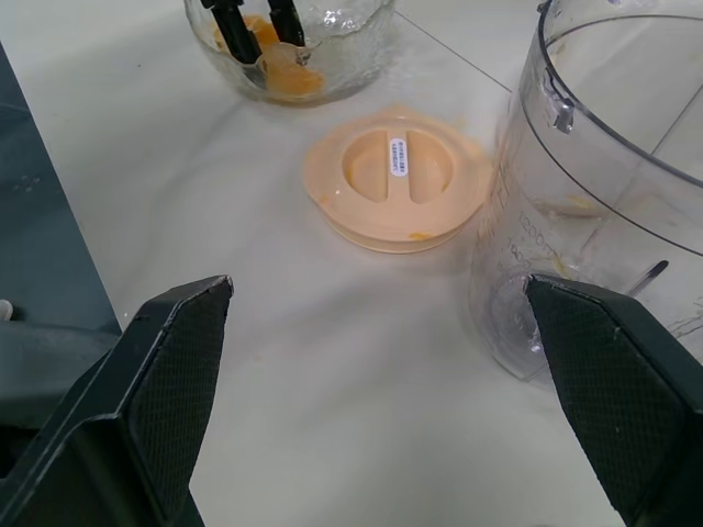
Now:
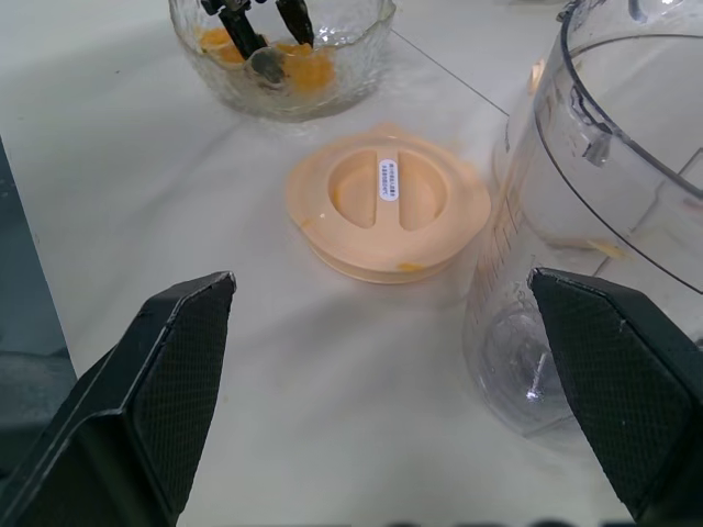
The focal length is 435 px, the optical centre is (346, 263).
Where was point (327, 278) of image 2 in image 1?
[345, 249]
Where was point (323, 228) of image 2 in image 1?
[339, 204]
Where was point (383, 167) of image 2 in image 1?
[393, 145]
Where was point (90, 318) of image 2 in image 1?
[133, 292]
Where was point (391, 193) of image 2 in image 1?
[401, 169]
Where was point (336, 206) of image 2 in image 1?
[350, 183]
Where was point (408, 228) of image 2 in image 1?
[417, 201]
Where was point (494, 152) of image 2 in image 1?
[498, 127]
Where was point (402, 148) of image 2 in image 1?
[410, 128]
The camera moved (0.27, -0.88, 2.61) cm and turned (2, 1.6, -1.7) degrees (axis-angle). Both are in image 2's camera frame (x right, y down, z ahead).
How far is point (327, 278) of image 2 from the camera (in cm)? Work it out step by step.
Match in image 1: (345, 249)
Lens distortion: small
Without the rotation = (345, 249) rotated by (-2, -1.6, 1.7) degrees = (333, 264)
Parallax in y = 264 - 278 = -14 px
Pixels from centre = 264 - 263 = 1 px
Depth = (focal length · move down - pixels from centre · move ahead) / parallax = (435 · (-0.88) - 1 · 2.61) / (-14) = (-382.8 - 2.61) / (-14) = -385.41 / (-14) = 27.5 cm
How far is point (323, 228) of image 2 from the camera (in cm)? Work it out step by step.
Match in image 1: (339, 204)
Lens distortion: small
Without the rotation = (339, 204) rotated by (-2, -1.6, 1.7) degrees = (328, 219)
Parallax in y = 219 - 228 = -9 px, too small to triangulate
Depth by eye ≈ 27.9 cm
